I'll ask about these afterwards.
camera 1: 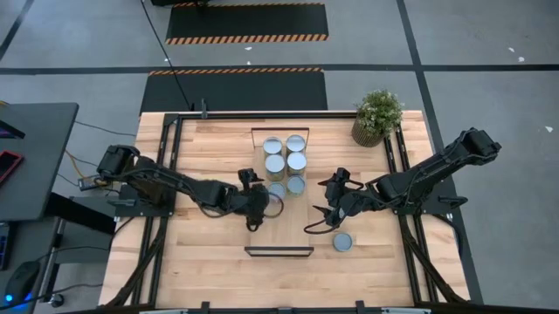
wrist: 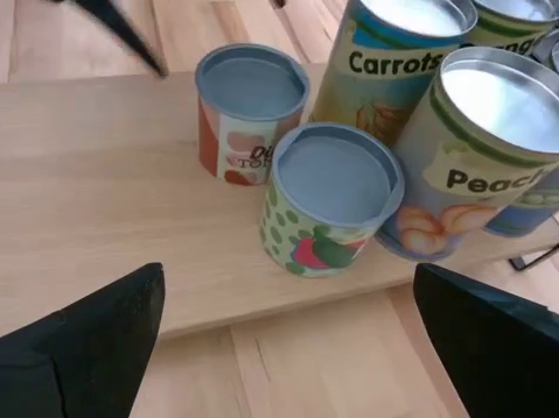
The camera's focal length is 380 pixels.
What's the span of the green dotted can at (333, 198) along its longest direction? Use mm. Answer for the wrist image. 80
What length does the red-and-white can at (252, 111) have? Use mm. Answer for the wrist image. 84
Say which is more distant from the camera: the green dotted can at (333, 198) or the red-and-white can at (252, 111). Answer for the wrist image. red-and-white can
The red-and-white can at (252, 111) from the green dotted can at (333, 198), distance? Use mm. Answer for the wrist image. 69
